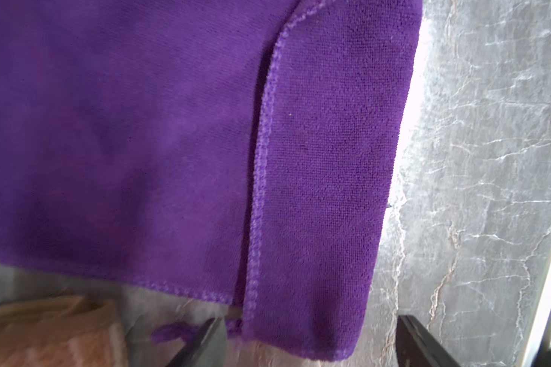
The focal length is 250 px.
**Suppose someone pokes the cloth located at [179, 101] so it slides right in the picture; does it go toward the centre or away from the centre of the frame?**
Toward the centre

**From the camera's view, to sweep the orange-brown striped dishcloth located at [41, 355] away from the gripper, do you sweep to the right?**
No

